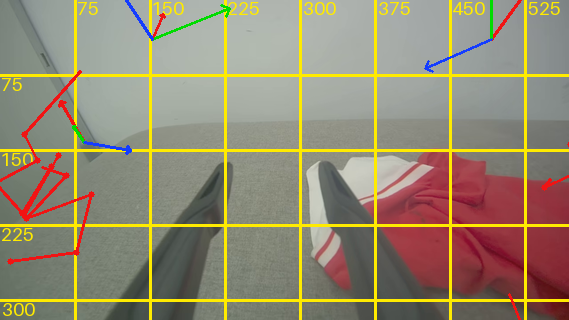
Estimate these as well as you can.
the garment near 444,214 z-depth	16.9 cm
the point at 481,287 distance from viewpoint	13.7 cm
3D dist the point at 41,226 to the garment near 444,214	44.4 cm
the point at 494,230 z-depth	15.1 cm
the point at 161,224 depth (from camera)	23.7 cm
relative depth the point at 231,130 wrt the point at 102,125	-30.1 cm
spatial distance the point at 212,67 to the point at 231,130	26.2 cm
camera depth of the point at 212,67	59.2 cm
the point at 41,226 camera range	25.5 cm
